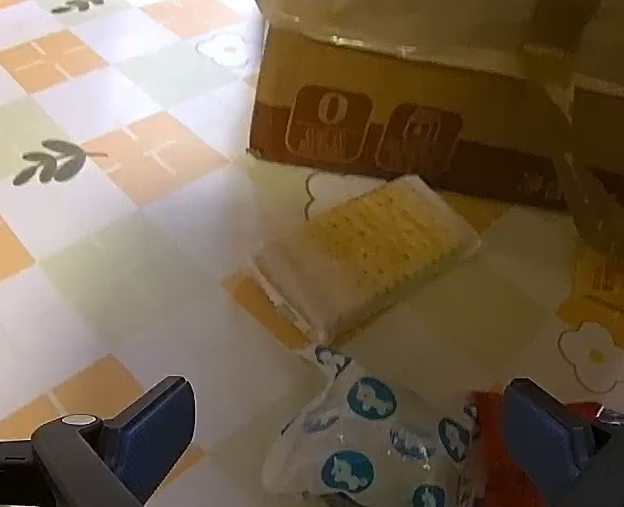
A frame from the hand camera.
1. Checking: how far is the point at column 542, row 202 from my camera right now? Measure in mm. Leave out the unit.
324
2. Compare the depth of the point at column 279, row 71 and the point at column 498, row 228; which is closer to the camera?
point at column 279, row 71
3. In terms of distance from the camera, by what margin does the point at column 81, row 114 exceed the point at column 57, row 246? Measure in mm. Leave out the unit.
57
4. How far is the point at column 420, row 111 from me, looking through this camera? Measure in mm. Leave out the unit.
279
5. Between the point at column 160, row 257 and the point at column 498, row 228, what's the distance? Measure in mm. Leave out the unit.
171
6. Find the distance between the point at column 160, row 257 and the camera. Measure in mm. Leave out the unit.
261
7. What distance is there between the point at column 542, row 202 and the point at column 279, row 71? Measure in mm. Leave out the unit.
161
